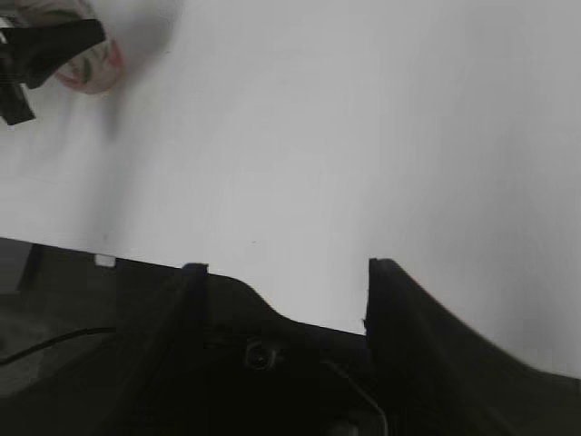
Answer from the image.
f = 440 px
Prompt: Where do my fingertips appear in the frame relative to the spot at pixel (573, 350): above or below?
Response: above

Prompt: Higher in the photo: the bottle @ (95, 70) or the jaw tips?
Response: the bottle @ (95, 70)

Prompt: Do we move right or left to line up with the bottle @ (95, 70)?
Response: left

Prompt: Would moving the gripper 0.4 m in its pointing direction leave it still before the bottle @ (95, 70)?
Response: no

